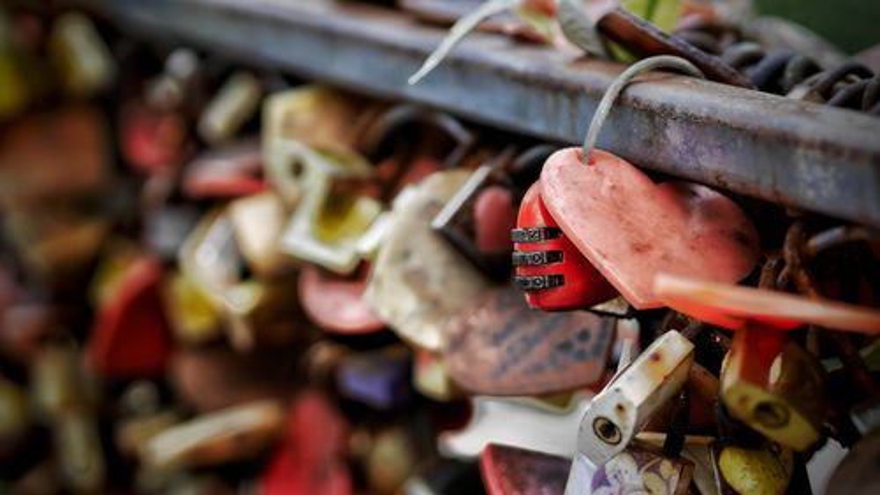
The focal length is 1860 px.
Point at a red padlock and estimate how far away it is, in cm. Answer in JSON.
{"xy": [553, 263], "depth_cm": 50.0}
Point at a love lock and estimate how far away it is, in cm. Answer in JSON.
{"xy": [638, 217], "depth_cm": 49.4}
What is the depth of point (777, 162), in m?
0.473
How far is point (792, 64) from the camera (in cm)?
55.2
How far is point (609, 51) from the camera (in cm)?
57.4
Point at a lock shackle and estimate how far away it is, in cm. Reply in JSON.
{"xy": [623, 85], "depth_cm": 52.5}
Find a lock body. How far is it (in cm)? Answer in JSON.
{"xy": [634, 397], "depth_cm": 46.6}
